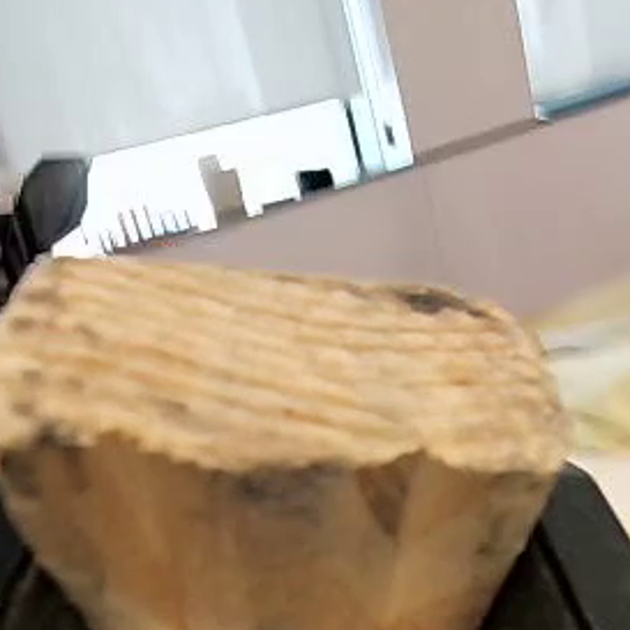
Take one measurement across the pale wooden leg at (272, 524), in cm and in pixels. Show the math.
Physical span ~ 5.0 cm
Edges: (87, 621), (552, 379)
Span in the image = sqrt((552 - 87)**2 + (621 - 379)**2) = 524 px
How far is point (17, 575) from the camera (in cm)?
6.1
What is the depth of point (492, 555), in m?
0.064
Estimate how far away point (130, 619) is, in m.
0.068
